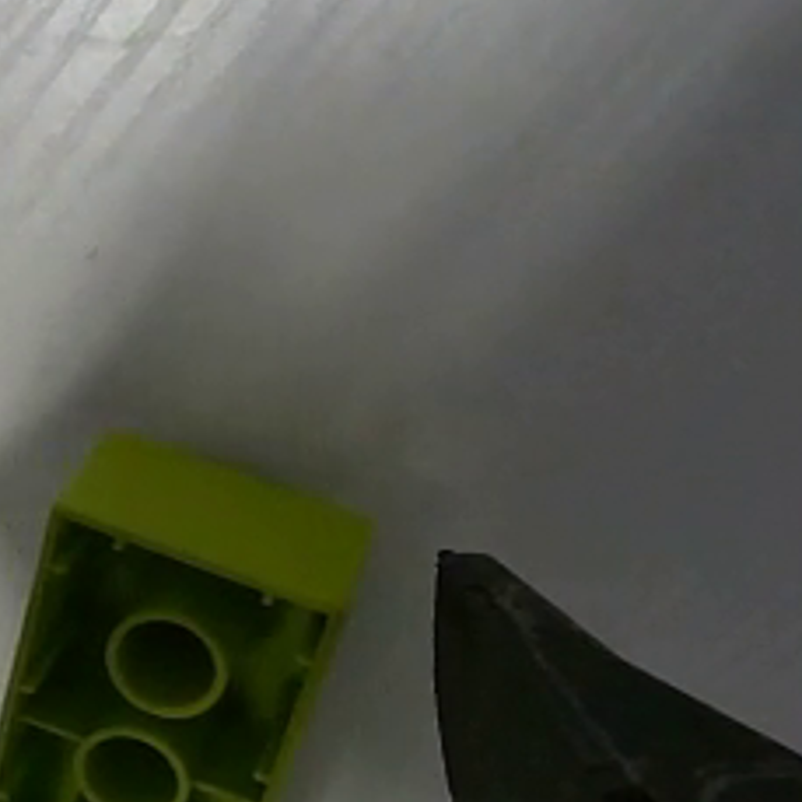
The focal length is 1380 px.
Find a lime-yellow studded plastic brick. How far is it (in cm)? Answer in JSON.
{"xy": [194, 586], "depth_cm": 15.0}
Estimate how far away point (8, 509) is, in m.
0.17
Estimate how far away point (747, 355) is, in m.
0.14
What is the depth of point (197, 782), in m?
0.15
